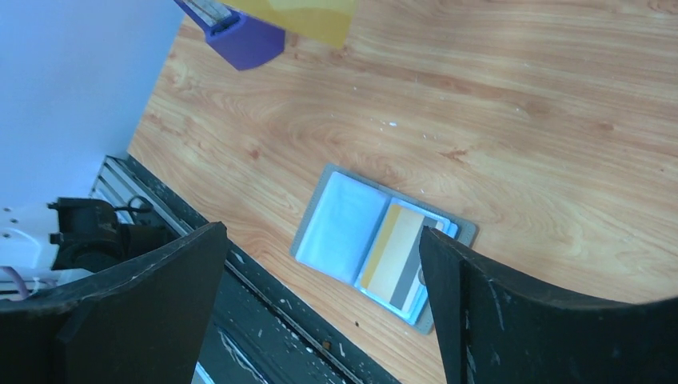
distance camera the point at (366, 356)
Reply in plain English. Along the camera's viewing axis, the point at (366, 356) is 32.2 cm out.
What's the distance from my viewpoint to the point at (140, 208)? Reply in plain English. The estimated depth of the point at (140, 208) from the camera is 58.5 cm.
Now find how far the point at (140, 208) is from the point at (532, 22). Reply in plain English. The point at (532, 22) and the point at (140, 208) are 61.0 cm apart.
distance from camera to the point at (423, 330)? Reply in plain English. The z-distance from the camera to the point at (423, 330) is 29.1 cm.
